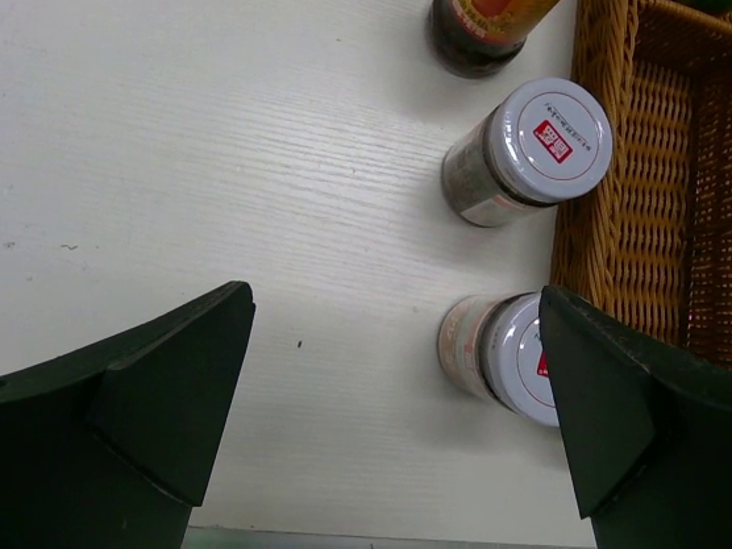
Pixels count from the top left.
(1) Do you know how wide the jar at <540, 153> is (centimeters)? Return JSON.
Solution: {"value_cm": 5.6}
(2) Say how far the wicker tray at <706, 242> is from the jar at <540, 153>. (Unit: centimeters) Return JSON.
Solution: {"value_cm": 17.3}
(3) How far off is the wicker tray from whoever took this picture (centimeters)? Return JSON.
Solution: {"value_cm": 34.3}
